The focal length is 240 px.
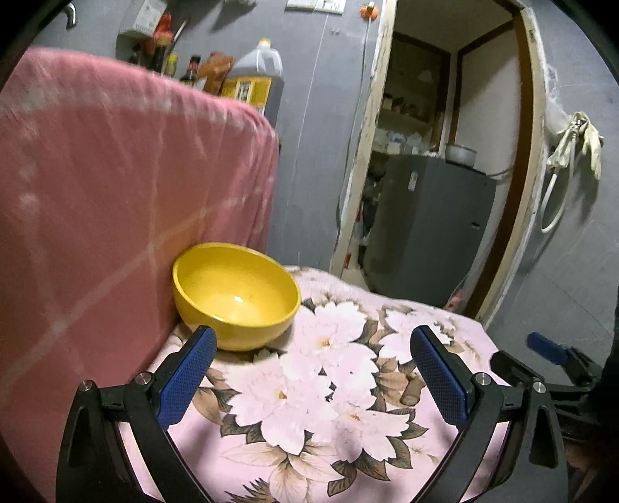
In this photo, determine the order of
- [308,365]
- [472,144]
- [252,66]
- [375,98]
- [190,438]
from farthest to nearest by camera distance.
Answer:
[472,144] > [375,98] > [252,66] > [308,365] > [190,438]

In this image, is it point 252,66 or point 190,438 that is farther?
point 252,66

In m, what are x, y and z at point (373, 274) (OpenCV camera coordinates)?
(0.383, 0.086, 1.421)

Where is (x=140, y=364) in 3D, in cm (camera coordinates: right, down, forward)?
(-15.6, 9.5, 16.1)

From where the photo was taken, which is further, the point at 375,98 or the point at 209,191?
the point at 375,98

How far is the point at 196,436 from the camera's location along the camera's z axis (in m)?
0.127

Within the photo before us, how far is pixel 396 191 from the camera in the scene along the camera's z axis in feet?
3.983

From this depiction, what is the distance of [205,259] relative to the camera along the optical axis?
26.7cm

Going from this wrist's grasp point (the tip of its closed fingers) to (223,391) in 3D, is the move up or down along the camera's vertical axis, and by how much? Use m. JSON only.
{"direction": "down", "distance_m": 0.079}

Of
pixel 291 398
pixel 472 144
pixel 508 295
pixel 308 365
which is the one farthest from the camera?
pixel 472 144

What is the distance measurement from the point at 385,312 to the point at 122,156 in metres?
0.322

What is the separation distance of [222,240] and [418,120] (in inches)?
78.28

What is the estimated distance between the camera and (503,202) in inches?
36.24

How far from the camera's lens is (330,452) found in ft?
0.461

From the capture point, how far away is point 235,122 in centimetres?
23.1

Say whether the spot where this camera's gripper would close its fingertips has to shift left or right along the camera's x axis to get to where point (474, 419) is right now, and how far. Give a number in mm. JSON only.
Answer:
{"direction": "right", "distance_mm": 48}

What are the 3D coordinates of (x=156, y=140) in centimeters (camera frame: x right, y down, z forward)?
(-10.2, -8.0, 11.8)

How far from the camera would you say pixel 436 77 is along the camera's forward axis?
54.21 inches

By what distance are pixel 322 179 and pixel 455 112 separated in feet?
5.429

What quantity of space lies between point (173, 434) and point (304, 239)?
0.614m

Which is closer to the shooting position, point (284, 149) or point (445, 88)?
point (284, 149)

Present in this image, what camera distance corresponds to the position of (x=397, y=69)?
141.7 cm

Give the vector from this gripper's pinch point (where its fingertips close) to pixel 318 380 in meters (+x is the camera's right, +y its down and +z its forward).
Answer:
(0.008, 0.087, 0.089)

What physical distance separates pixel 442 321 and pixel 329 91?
609 millimetres

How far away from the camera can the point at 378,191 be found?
146.9 cm

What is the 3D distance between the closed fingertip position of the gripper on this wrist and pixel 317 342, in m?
0.147

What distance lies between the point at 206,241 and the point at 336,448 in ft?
0.868
